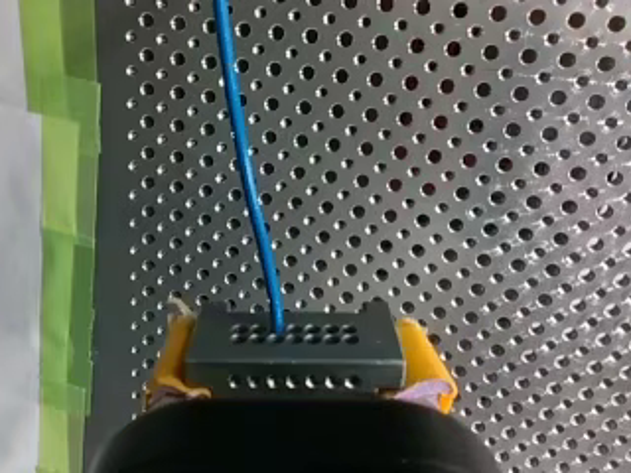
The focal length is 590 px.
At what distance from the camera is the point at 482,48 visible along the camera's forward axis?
0.34 metres

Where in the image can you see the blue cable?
[245,168]

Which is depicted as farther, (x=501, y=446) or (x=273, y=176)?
(x=501, y=446)

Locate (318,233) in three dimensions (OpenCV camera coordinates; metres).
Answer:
(0.002, -0.002, 0.384)

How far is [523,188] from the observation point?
35.6 centimetres

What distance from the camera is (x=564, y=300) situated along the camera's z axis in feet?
1.23

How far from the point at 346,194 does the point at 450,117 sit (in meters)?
0.08

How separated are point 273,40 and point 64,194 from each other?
17.9cm

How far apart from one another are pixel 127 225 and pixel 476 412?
10.68 inches

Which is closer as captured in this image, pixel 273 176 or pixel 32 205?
pixel 273 176

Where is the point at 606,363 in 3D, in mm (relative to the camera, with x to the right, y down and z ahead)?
(184, 81, 385)

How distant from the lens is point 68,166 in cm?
39.6

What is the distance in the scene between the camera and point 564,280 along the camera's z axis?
0.37 m

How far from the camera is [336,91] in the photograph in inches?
13.94

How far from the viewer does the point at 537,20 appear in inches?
12.98

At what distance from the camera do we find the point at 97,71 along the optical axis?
1.221 feet

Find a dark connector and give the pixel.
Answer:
[294,345]

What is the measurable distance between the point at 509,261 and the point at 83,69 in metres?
0.29

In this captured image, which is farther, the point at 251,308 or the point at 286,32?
the point at 251,308
